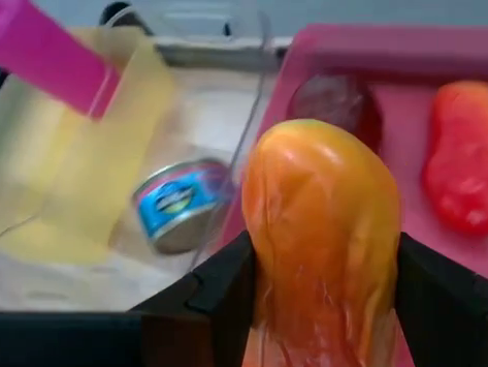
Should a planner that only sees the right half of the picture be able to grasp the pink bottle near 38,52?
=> No.
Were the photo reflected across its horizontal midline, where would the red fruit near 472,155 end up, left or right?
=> Right.
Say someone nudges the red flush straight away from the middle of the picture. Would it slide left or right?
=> Right.
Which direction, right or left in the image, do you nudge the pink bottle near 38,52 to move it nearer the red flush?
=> Right.
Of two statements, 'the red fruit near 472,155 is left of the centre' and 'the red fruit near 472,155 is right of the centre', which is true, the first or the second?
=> The second.
